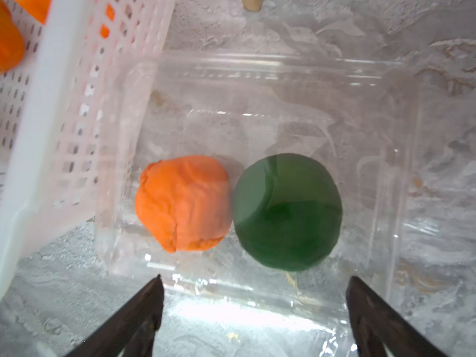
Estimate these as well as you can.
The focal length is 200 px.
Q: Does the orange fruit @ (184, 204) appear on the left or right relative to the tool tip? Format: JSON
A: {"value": "left"}
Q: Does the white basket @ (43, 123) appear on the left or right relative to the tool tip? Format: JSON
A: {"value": "left"}
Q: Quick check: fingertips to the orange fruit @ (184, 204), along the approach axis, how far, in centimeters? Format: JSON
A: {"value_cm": 5.0}
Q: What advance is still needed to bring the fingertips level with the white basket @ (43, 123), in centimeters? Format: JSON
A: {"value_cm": 2.1}
